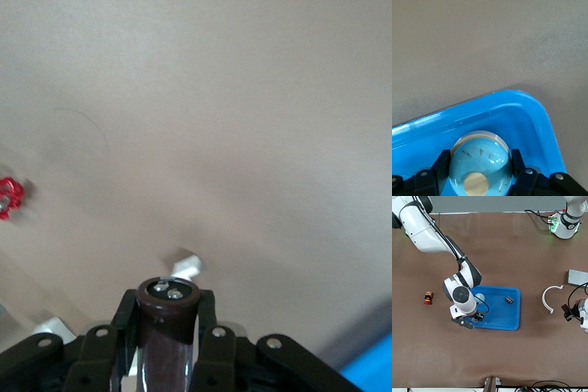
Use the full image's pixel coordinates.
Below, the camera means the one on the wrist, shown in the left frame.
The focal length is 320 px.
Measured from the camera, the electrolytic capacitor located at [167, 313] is 13.2 cm away.
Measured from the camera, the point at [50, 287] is 33.8 cm away.
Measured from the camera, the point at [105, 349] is 10.5 cm away.
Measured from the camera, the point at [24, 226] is 32.0 cm away.
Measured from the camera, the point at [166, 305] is 13.3 cm away.
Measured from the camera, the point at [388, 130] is 28.3 cm away.
